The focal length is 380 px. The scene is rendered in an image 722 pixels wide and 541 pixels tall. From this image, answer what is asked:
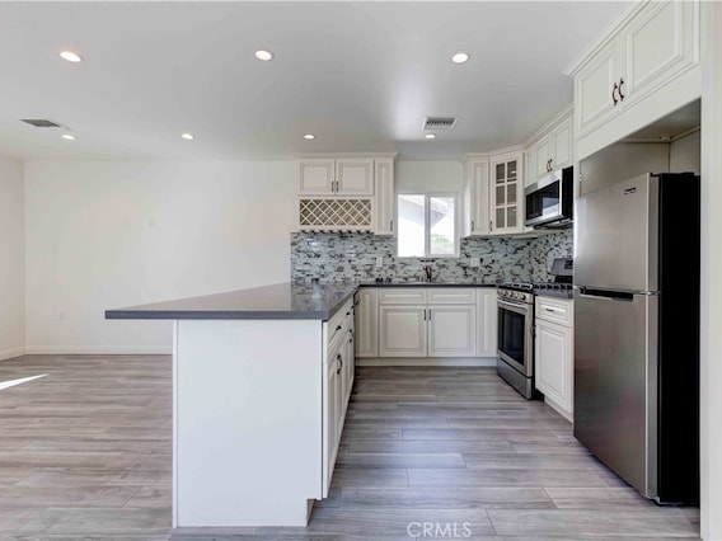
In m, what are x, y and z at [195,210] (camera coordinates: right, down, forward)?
(-2.07, -0.76, 4.79)

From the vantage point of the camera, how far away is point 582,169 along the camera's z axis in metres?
2.25

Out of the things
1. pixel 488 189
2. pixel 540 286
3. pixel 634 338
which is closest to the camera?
pixel 634 338

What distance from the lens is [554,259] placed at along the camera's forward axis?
3.71m

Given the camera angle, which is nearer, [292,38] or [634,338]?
[634,338]

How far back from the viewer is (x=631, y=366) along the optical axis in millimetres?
1738

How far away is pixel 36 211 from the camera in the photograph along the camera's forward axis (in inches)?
191

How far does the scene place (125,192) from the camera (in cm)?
481

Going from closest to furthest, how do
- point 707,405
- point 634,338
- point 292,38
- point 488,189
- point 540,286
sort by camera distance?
point 707,405
point 634,338
point 292,38
point 540,286
point 488,189

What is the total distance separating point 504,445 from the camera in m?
2.25

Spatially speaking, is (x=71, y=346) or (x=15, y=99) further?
(x=71, y=346)

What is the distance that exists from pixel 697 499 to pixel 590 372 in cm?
66

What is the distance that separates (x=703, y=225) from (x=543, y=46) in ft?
4.46

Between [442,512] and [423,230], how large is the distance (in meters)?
3.43

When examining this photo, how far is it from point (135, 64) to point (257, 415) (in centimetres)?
231

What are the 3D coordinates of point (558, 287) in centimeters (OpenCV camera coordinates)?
(175, 15, 327)

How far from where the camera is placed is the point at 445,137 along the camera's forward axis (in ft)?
12.2

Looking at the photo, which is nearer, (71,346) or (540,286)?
(540,286)

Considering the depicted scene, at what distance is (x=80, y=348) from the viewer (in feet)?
15.8

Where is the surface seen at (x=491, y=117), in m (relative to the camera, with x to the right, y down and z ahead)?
(1.12, -1.32, 3.20)

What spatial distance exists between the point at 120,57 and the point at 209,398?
7.07ft

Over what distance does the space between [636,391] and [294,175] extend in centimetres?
408

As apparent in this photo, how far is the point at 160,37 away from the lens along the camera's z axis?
84.2 inches
